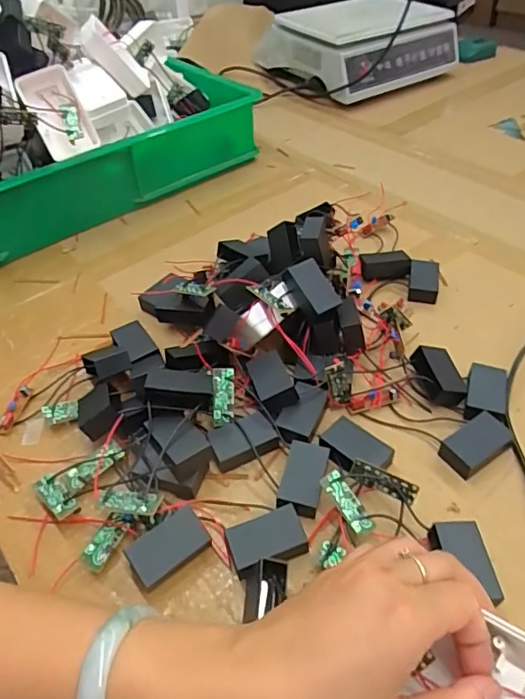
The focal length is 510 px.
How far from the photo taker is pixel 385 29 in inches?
33.34

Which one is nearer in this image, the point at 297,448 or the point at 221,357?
the point at 297,448

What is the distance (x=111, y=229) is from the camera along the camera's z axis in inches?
24.99

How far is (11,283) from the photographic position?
1.866ft

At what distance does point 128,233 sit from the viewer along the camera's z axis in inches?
24.72

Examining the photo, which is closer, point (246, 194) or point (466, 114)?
point (246, 194)

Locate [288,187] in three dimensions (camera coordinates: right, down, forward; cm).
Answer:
(3.6, -22.3, 69.9)

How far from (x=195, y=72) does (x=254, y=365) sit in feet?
1.851

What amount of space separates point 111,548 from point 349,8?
3.454ft

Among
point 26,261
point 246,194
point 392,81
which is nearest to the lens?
point 26,261

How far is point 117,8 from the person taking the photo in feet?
3.850

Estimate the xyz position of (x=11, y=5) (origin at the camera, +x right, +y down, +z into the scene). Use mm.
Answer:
(-270, -371, 552)

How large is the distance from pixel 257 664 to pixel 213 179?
62.2 cm

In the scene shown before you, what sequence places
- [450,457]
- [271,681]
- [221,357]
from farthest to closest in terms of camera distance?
1. [221,357]
2. [450,457]
3. [271,681]

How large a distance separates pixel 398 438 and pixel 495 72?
3.014 feet

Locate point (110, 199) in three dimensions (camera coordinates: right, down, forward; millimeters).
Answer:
(-186, -184, 630)

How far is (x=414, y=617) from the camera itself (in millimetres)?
214

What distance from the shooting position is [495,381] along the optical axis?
413 mm

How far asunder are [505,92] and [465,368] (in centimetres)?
73.8

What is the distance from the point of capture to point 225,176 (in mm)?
717

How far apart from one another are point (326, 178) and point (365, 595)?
0.592 metres

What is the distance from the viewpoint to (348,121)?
2.781ft

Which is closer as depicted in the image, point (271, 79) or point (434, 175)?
point (434, 175)
